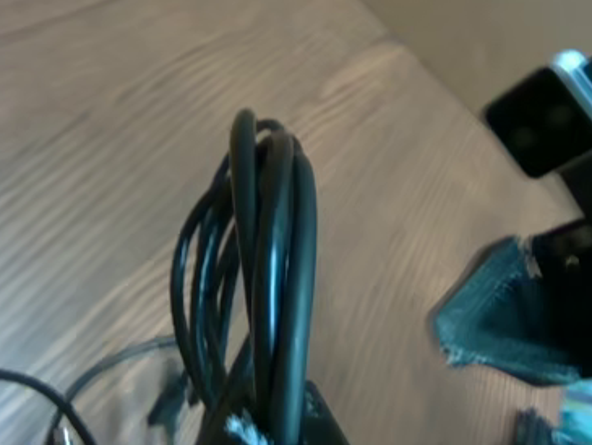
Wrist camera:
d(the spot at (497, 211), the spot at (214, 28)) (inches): 16.6
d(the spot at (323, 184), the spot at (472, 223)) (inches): 8.8
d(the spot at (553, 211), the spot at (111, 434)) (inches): 27.3
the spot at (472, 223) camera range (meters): 0.649
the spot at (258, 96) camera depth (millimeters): 543
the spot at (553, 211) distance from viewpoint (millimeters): 785
